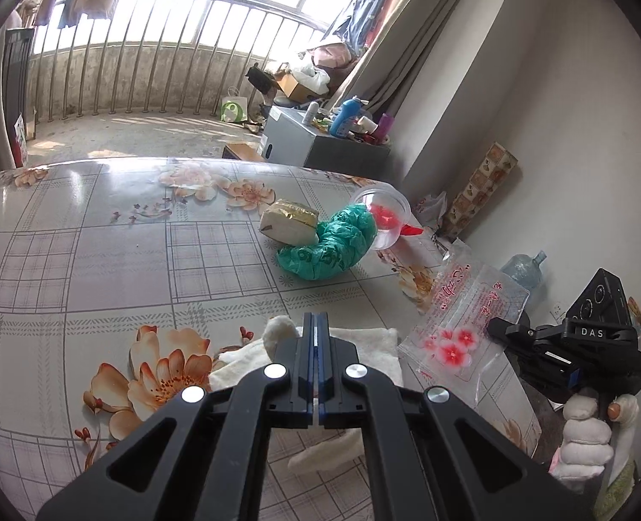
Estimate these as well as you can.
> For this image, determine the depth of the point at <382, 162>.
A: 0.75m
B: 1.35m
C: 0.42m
B
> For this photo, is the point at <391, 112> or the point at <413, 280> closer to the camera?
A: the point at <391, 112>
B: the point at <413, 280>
B
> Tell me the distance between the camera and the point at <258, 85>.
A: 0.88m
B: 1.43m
B
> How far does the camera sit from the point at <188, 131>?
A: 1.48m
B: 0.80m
A
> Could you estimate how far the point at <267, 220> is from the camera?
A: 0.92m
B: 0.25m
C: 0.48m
B
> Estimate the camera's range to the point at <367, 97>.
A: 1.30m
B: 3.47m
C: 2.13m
A
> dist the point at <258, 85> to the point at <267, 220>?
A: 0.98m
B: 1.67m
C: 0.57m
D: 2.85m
B
